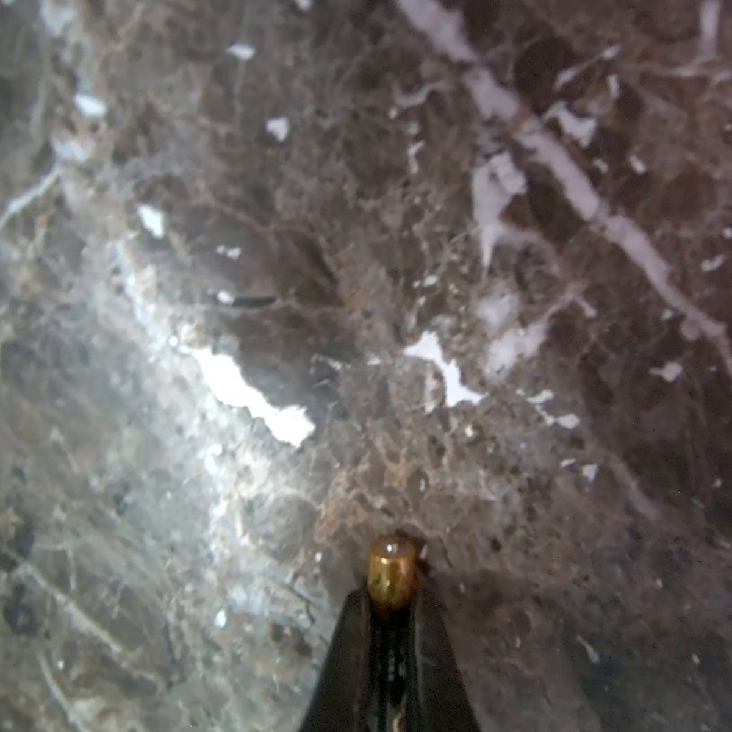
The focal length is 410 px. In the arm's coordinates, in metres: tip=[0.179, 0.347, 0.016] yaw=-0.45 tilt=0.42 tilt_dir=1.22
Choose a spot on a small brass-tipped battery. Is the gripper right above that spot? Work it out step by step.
Small brass-tipped battery: pixel (391, 565)
Spot straight below the gripper: (380, 604)
Gap right in the image ≈ 0.003 m
Gap up in the image ≈ 0.012 m
Image right, in the arm's axes = (cos(yaw), sin(yaw)) = (cos(-0.45), sin(-0.45)) = (0.900, -0.435)
Image up, in the arm's axes = (-sin(yaw), cos(yaw)) = (0.435, 0.900)
Move = gap right * image right + gap up * image up = 0.003 * (0.900, -0.435) + 0.012 * (0.435, 0.900) = (0.008, 0.009) m
Target = tip + move = (0.179, 0.347) + (0.008, 0.009) = (0.187, 0.356) m
Length of the move = sqrt(0.008^2 + 0.009^2) = 0.012 m
Lined up (within 0.02 m)? 0.012 < 0.02, so yes
